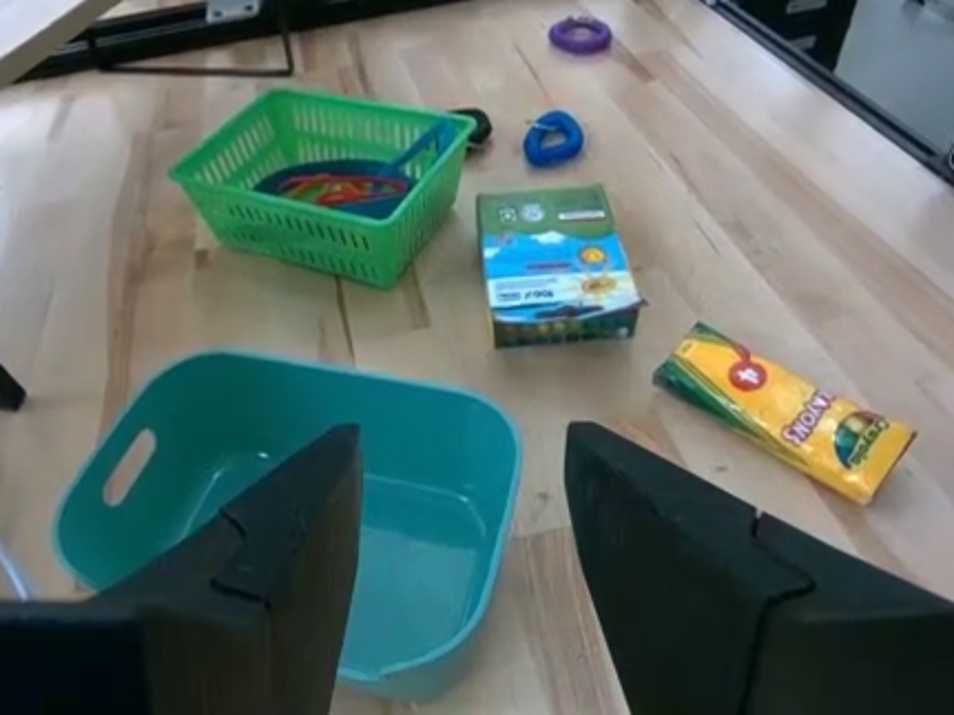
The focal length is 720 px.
1. Looking at the gripper, is the yellow crayon packet at pixel (846, 446) off to its left or its right?
Should be right.
2. Looking at the gripper, is the teal bin at pixel (231, 408) off to its left or its right?
Should be left.
3. Looking at the gripper, is the crayon box at pixel (561, 291) off to its left or its right?
Should be right.
